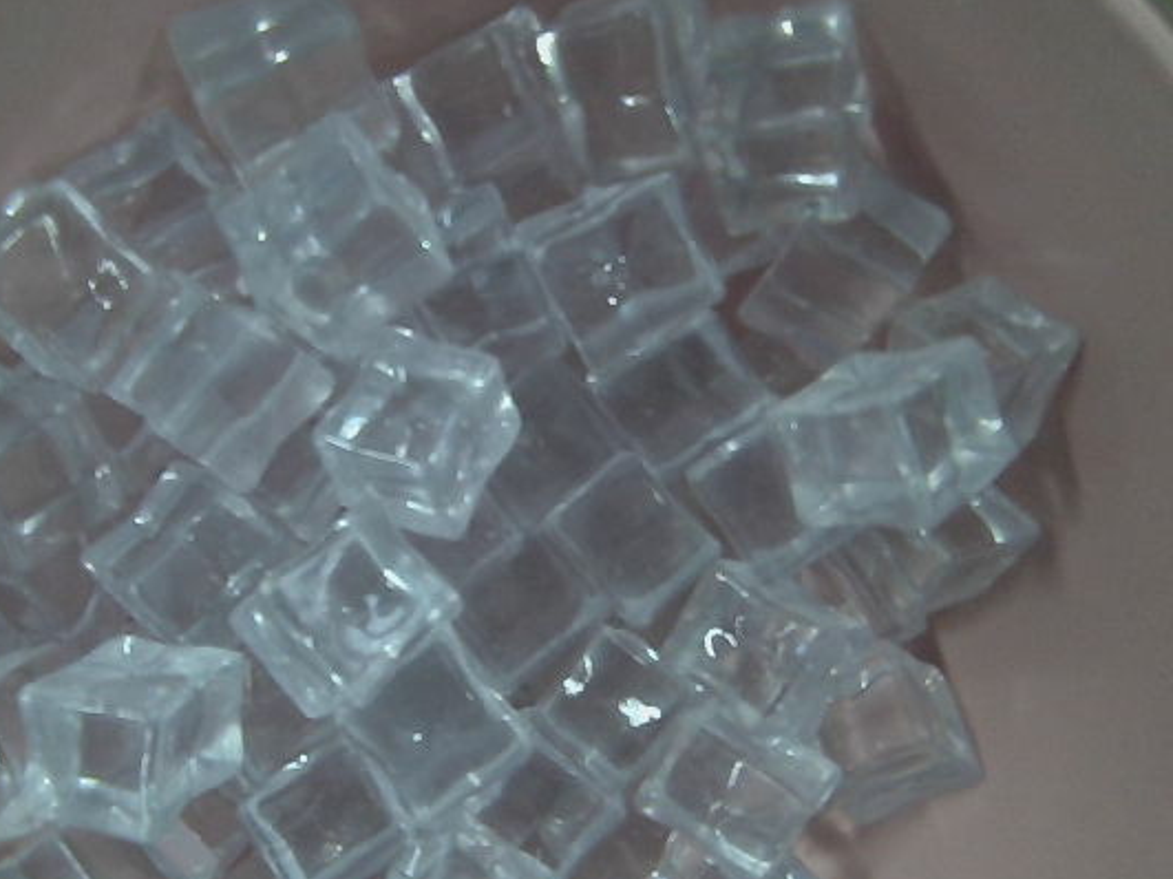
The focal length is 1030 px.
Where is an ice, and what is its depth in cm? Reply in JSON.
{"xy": [135, 725], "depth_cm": 13.7}
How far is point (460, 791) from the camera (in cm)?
15.8
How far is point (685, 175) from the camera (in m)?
0.15
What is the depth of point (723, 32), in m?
0.14
